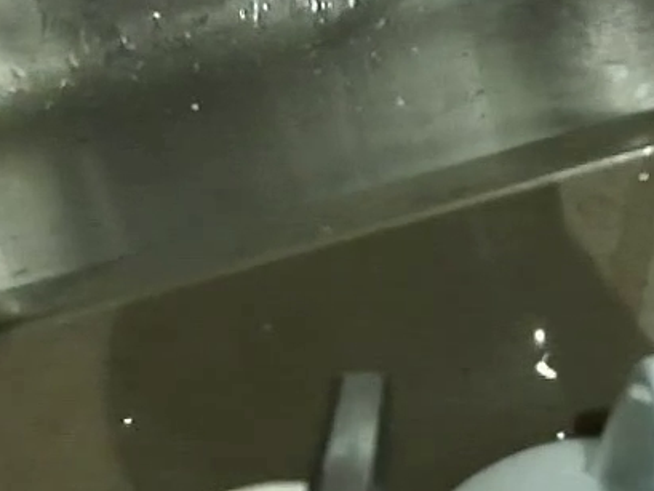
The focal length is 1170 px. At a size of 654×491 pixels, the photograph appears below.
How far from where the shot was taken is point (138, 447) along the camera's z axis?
0.215m

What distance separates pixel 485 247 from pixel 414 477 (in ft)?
0.150

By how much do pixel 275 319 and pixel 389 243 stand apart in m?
0.024

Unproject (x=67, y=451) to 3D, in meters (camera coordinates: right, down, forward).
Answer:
(-0.045, 0.037, 0.215)

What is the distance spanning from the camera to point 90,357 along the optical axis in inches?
8.30

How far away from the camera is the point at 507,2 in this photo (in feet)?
1.199

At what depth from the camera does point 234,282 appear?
206 millimetres

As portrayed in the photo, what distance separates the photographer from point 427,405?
0.210 m

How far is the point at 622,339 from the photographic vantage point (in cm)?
20.6

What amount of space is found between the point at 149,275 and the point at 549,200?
2.81 inches

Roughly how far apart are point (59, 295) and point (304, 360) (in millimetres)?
46

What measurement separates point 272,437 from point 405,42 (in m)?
0.188

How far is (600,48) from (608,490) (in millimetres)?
218

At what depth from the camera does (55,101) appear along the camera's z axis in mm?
383

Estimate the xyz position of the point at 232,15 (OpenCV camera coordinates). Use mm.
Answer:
(-28, -71, 374)

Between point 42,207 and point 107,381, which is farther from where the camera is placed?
point 42,207

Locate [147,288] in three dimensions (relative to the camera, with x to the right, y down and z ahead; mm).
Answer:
(-30, 8, 209)

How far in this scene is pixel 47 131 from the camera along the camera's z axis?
38.4 cm

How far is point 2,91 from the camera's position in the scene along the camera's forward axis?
0.383 meters

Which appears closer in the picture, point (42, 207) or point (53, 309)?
point (53, 309)
